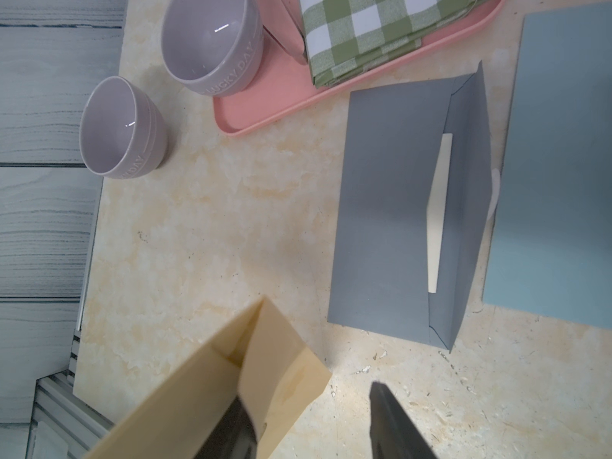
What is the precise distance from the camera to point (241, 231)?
0.311 m

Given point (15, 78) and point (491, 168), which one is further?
point (15, 78)

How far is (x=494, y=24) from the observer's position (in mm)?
219

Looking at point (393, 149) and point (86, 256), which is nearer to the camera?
point (393, 149)

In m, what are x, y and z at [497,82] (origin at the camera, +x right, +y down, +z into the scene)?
(0.160, -0.114, 0.214)

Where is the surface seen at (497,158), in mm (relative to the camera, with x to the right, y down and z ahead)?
(158, -54, 209)

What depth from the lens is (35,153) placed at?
419 mm

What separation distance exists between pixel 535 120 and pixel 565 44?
0.185ft

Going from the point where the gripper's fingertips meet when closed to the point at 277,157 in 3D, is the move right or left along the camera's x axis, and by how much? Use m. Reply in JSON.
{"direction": "left", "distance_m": 0.037}

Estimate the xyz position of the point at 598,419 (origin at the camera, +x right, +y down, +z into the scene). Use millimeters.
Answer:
(206, 124, 166)

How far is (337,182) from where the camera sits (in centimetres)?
26.5

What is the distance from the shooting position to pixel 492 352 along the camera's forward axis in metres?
0.195

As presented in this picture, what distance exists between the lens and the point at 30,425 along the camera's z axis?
1.489ft

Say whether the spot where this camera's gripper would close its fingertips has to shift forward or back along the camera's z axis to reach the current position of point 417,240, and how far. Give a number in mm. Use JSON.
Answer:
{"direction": "forward", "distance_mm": 135}

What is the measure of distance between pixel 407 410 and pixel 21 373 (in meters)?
0.613

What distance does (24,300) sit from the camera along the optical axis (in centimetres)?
43.3

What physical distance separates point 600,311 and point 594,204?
0.072 m

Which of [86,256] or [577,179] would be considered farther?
[86,256]

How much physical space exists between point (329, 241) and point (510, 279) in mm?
155

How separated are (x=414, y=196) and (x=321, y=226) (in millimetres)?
93

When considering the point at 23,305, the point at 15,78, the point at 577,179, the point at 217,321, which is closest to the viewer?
the point at 577,179

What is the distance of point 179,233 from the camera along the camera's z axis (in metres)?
0.353

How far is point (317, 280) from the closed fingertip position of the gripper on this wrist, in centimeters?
17.2

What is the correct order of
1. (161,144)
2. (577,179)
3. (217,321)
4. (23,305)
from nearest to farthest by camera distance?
(577,179)
(217,321)
(161,144)
(23,305)

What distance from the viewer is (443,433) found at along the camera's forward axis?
0.667 feet

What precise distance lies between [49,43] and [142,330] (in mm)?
426

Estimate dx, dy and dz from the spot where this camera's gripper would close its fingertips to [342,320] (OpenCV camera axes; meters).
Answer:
(0.032, 0.029, 0.156)
